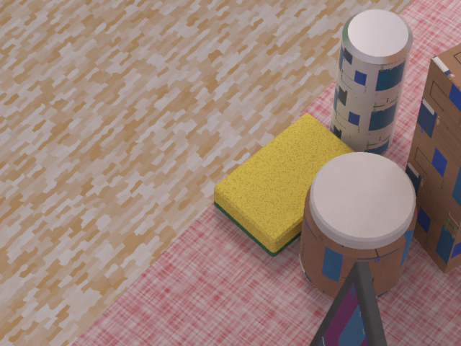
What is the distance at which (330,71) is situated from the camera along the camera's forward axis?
2220mm

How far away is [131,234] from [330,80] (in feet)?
1.504

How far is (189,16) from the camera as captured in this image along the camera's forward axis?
7.493 ft

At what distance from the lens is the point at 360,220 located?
89.7 cm

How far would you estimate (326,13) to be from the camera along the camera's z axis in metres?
2.291

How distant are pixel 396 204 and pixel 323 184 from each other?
0.054 meters

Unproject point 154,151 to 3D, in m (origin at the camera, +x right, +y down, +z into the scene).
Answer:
(-0.128, -0.036, 2.125)

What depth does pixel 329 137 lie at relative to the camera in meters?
1.019

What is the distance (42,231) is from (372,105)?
3.787ft

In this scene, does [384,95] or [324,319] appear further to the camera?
[384,95]

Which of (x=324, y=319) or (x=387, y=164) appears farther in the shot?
(x=387, y=164)

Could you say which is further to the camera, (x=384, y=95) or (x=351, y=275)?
(x=384, y=95)

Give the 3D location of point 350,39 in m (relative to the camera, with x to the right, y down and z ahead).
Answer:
(0.089, -0.099, 0.936)

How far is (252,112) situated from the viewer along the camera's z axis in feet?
7.122

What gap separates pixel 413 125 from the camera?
1.058 m

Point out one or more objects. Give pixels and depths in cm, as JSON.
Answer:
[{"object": "can", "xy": [370, 79], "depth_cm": 94.5}]

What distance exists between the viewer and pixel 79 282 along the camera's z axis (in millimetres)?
1990

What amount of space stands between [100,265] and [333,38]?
60.5 cm
